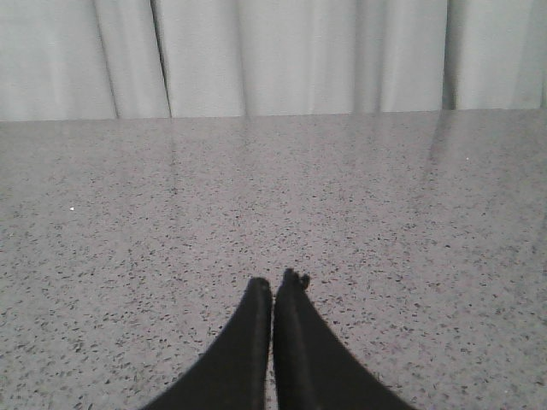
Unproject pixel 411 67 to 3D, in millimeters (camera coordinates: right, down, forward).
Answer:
(192, -169, 591)

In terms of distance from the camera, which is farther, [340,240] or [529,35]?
[529,35]

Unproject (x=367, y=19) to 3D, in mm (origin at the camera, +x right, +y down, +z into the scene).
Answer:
(127, -229, 576)

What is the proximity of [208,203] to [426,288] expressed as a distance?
185 millimetres

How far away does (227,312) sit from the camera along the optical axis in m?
0.23

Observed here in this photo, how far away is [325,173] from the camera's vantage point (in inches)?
16.37

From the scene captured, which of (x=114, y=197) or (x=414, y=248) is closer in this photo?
(x=414, y=248)

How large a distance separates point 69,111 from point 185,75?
0.16 m

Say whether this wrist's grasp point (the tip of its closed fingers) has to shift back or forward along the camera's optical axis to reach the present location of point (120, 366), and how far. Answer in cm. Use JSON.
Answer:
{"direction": "forward", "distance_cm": 8.5}

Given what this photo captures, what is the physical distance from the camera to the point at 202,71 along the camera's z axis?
562 mm

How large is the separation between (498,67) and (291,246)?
48.4 centimetres

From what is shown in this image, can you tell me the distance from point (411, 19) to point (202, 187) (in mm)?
372

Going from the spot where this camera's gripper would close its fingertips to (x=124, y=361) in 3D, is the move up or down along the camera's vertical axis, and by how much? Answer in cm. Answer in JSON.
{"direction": "down", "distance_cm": 5.0}

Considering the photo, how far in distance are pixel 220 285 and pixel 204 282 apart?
11 mm

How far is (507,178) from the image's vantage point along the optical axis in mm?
403

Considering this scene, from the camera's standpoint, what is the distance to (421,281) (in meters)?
0.26

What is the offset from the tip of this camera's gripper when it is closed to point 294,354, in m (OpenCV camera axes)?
(0.004, -0.003, -0.039)

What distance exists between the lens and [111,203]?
358mm

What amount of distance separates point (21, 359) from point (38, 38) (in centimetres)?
43.5

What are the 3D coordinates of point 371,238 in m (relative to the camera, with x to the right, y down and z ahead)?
(0.070, 0.037, 0.305)

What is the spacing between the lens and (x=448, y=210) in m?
0.34

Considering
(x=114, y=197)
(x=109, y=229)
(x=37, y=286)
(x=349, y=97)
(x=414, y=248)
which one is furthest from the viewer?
(x=349, y=97)

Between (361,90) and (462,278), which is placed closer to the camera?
(462,278)

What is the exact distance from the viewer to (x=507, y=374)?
0.20m

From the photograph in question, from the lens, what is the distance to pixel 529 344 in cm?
21.4

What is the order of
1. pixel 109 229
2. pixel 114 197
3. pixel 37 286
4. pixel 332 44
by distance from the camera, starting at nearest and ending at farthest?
pixel 37 286
pixel 109 229
pixel 114 197
pixel 332 44

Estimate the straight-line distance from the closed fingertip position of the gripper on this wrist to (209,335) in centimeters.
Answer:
11.6
